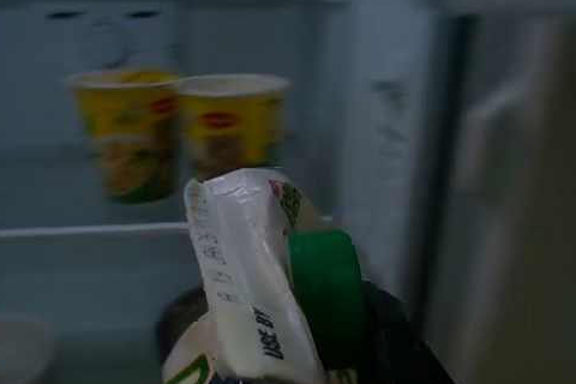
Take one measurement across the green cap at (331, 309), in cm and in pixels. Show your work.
Physical size ≈ 2.6 cm
Endpoints: (320, 232), (341, 368)
Size in pixels = √((341 - 320)² + (368 - 232)²) = 138 px
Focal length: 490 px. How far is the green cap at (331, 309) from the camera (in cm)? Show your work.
Depth = focal length · physical size / size in pixels = 490 · 2.6 / 138 = 9.2 cm
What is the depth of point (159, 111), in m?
0.39
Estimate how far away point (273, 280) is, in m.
0.08
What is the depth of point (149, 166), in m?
0.41
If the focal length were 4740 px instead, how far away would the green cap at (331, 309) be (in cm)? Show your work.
Depth = focal length · physical size / size in pixels = 4740 · 2.6 / 138 = 89.3 cm
